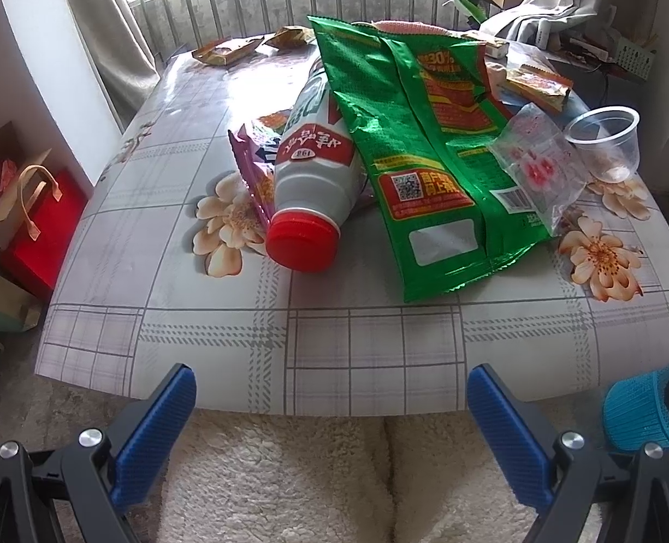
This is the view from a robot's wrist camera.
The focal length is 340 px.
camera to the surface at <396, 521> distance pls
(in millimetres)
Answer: roughly 184 mm
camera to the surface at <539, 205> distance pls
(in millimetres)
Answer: roughly 203 mm
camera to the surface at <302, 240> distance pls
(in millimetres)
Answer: roughly 175 mm
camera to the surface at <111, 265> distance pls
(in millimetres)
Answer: roughly 217 mm
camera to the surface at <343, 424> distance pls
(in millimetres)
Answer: roughly 201 mm
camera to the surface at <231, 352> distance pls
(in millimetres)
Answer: roughly 177 mm
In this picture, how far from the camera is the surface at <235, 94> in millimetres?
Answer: roughly 360 mm
